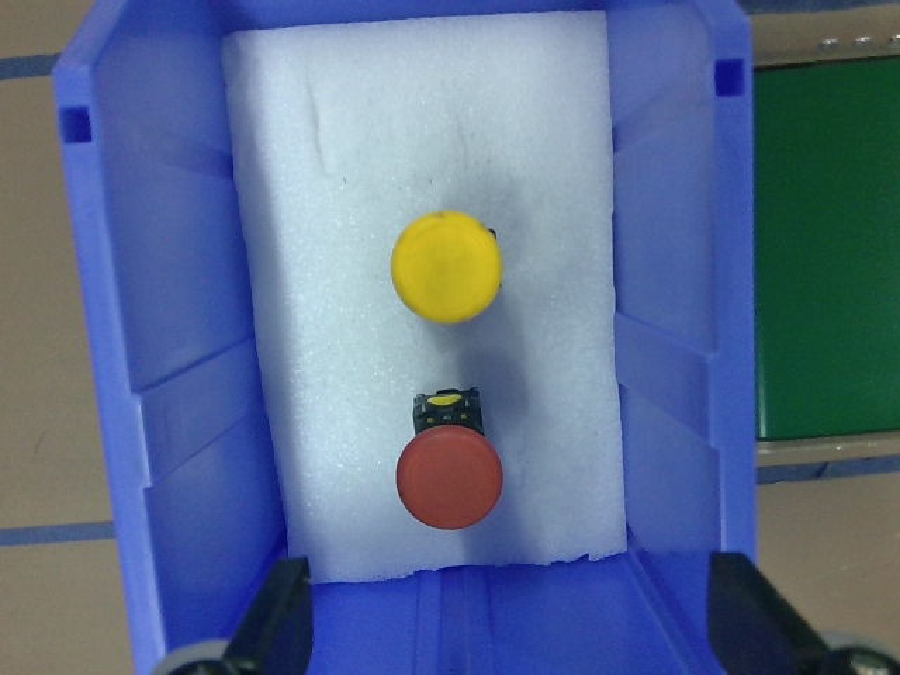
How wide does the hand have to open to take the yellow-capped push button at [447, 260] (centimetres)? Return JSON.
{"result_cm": 3.8}
